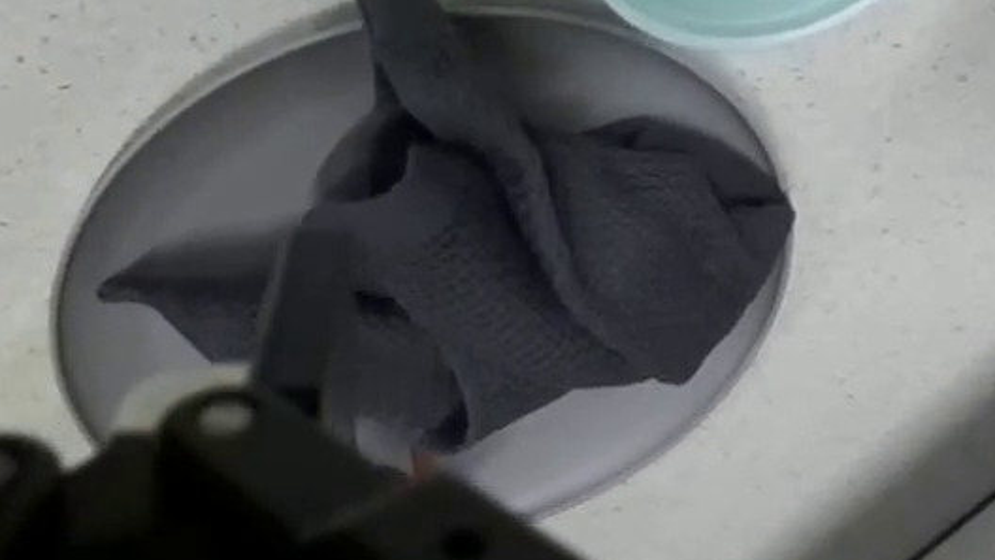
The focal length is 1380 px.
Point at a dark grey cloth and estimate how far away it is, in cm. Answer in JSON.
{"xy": [566, 255], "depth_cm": 40.4}
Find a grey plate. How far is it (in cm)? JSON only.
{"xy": [213, 180], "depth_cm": 44.9}
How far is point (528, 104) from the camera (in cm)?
45.5
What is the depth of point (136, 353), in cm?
48.8
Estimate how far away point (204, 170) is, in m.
0.445
